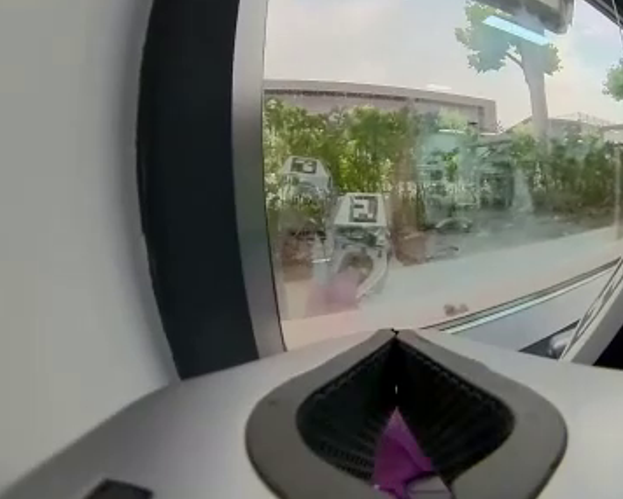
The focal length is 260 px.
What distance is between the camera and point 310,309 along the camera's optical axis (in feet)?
1.009

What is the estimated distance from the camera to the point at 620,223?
312mm

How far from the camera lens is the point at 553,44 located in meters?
0.231

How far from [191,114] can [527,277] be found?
43.8cm

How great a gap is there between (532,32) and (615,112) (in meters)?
0.282

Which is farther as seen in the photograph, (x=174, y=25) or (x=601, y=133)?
(x=601, y=133)

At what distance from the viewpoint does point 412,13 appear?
23.4cm

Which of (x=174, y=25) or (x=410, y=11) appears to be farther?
(x=410, y=11)

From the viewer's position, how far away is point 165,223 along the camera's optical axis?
0.382 ft

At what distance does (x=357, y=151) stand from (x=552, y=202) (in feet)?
1.060

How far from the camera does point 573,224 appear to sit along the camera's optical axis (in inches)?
11.95

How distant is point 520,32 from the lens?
23.1cm

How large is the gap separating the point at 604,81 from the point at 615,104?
0.058m

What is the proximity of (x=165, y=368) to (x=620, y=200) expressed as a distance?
2.395 feet

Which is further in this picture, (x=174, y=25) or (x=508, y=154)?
(x=508, y=154)

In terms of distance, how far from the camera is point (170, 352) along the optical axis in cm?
13.2

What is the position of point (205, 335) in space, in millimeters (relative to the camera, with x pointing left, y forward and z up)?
(52, 131, -41)

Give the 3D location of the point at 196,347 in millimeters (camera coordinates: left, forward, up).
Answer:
(57, 132, -48)

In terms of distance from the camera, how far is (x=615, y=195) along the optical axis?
0.974 ft

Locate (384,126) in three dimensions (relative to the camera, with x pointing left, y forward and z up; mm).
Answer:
(-77, 270, 139)

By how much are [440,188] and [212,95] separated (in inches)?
10.74
